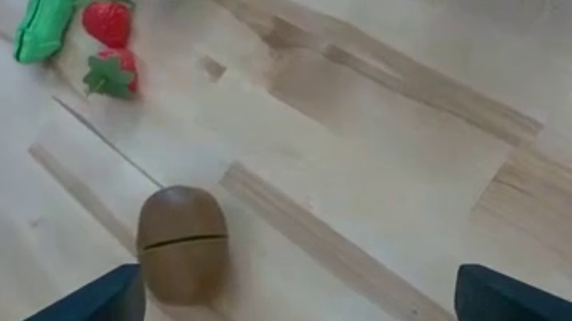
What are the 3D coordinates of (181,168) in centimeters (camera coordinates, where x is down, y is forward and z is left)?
(0.5, 32.6, 6.6)

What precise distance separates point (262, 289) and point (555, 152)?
162 millimetres

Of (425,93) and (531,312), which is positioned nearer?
(531,312)

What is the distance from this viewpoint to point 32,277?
13.66 inches

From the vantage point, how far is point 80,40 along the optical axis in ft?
1.294

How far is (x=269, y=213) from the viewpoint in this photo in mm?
295

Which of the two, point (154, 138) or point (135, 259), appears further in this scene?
point (154, 138)

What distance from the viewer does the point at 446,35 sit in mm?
287

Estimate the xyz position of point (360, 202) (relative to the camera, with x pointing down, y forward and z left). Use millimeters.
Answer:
(22, 278, -39)

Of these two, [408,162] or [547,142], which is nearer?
[547,142]

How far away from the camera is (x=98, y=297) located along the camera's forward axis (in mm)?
83

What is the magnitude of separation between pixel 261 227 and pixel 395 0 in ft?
0.493

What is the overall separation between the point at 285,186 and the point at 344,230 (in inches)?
1.73

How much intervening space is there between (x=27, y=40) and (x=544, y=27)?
334 millimetres

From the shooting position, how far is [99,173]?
351mm

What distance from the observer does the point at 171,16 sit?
1.202 ft

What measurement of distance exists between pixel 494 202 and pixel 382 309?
0.075m

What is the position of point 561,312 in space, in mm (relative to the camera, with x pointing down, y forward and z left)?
(24, 82, -44)

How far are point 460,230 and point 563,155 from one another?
5.8 cm

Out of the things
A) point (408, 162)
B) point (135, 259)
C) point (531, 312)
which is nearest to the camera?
point (531, 312)

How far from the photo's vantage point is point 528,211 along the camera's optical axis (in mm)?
246

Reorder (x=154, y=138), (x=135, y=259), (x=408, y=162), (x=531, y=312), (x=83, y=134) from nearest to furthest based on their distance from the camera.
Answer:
(x=531, y=312) < (x=408, y=162) < (x=135, y=259) < (x=154, y=138) < (x=83, y=134)

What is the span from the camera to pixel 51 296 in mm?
336
